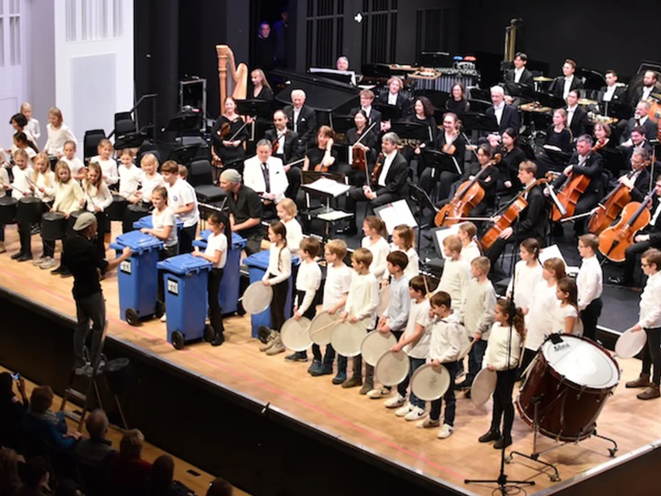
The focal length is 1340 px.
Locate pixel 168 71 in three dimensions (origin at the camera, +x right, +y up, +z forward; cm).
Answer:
(-227, 248, 1876)

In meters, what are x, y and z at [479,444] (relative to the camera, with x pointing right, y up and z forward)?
(1.05, -1.39, 9.52)

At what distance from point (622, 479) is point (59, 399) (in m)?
4.97

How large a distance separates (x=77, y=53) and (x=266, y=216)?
4551mm

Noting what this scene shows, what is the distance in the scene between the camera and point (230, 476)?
401 inches

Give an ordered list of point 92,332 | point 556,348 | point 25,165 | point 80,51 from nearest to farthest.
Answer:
point 556,348
point 92,332
point 25,165
point 80,51

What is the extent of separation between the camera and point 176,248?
11.9 m

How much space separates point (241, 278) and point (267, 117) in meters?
4.64

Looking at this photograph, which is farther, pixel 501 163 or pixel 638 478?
pixel 501 163

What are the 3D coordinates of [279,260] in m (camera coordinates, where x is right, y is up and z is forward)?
(-0.42, -0.10, 10.87)

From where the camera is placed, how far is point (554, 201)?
515 inches

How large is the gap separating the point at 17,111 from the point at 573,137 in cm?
705

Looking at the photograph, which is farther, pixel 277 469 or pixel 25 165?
pixel 25 165

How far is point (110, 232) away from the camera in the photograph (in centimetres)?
1420

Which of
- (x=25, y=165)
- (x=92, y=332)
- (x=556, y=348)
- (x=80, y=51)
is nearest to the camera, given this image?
(x=556, y=348)

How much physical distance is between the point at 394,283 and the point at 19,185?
493 cm

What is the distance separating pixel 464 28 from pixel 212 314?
1350 cm

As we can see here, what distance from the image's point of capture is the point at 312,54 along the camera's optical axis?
21097 millimetres

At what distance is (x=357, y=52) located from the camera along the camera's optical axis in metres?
21.8

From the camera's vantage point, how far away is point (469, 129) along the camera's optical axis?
1615cm

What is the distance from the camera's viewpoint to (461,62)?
67.9 feet

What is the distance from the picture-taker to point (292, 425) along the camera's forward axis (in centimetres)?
958
